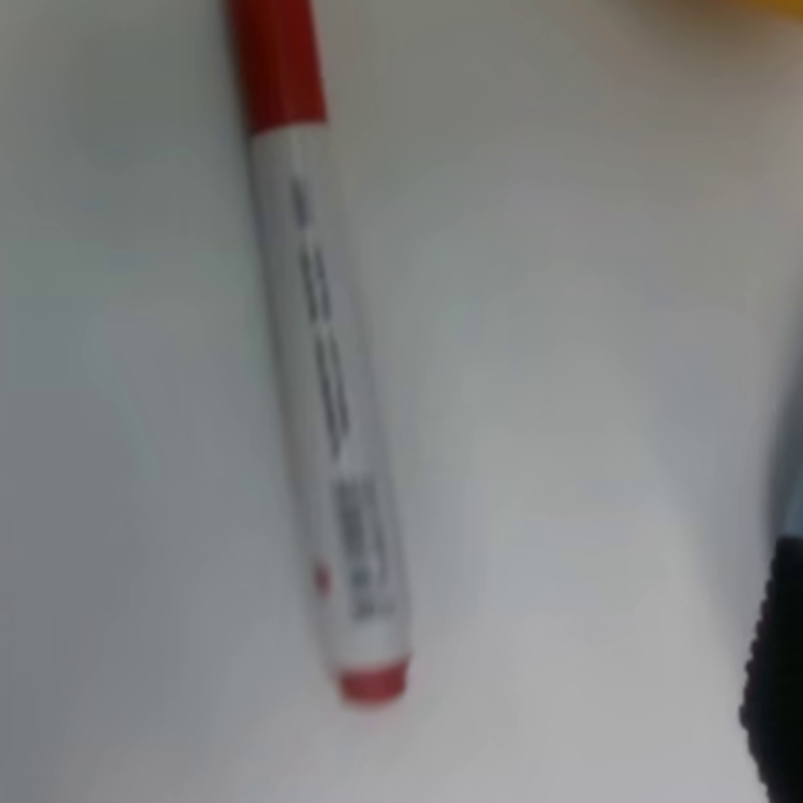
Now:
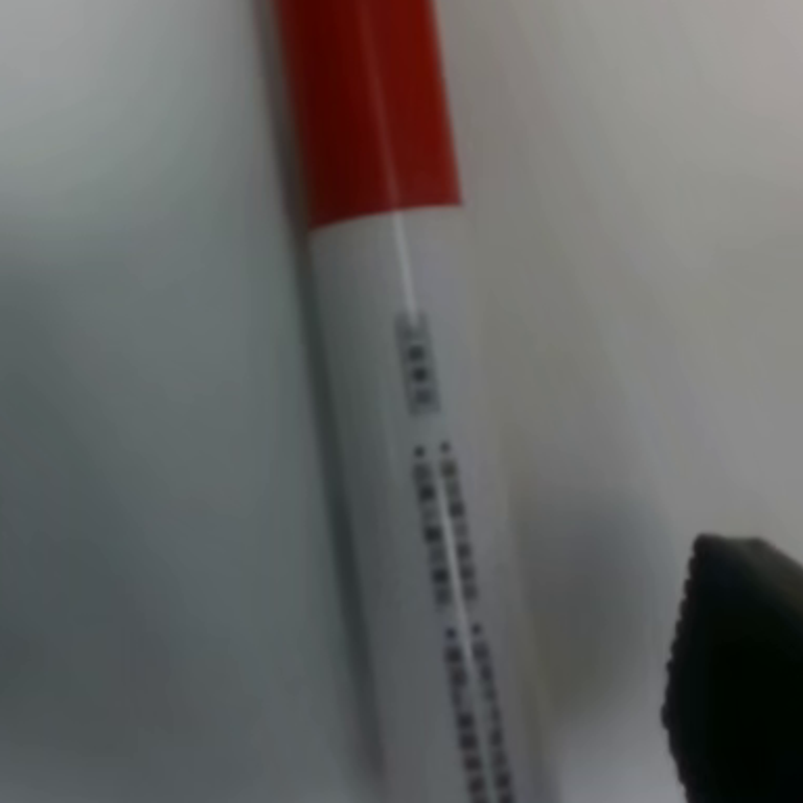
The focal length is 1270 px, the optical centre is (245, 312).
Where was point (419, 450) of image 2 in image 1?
[303, 247]
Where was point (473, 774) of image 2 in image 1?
[329, 404]
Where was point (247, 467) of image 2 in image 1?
[222, 267]
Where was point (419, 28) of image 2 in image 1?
[304, 32]
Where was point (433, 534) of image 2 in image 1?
[310, 287]
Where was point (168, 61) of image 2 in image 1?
[179, 52]
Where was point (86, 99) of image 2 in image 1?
[136, 73]
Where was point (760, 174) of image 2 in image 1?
[506, 109]
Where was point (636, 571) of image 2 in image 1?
[434, 324]
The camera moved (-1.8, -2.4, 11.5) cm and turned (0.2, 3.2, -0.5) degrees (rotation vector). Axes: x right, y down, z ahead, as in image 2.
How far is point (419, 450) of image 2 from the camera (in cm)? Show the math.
Match in image 1: (303, 247)
Lens distortion: small
With the camera's turn undone = (303, 247) rotated by (-0.2, -3.2, 0.5) degrees = (233, 252)
Parallax in y = 252 - 450 = -198 px
Pixels from centre = 252 - 312 = -60 px
Depth = (focal length * move down - pixels from centre * move ahead) / parallax = (1270 * (-2.4) - (-60) * 11.5) / (-198) = (-3048 - (-690)) / (-198) = -2358 / (-198) = 11.9 cm
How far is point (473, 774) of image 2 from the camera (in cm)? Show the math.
Match in image 1: (329, 404)
Lens distortion: small
With the camera's turn undone = (329, 404) rotated by (-0.2, -3.2, 0.5) degrees = (257, 409)
Parallax in y = 409 - 774 = -365 px
Pixels from centre = 409 - 312 = 97 px
Depth = (focal length * move down - pixels from centre * move ahead) / parallax = (1270 * (-2.4) - 97 * 11.5) / (-365) = (-3048 - 1115.5) / (-365) = -4163.5 / (-365) = 11.4 cm
